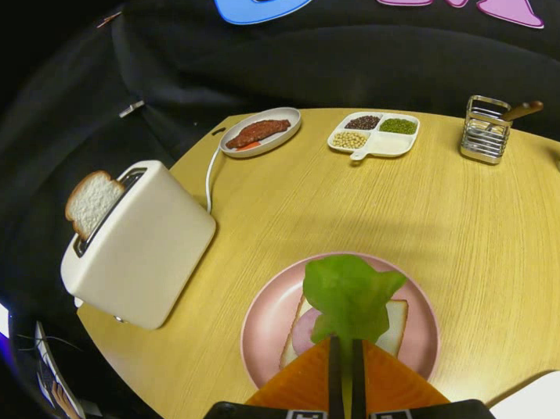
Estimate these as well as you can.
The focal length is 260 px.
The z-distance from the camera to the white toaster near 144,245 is 11.7 inches.
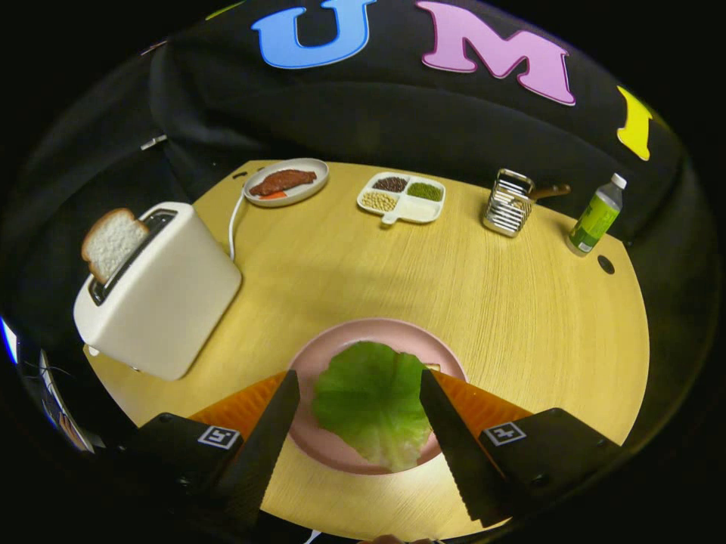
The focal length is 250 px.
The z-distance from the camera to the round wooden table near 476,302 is 12.3 inches.
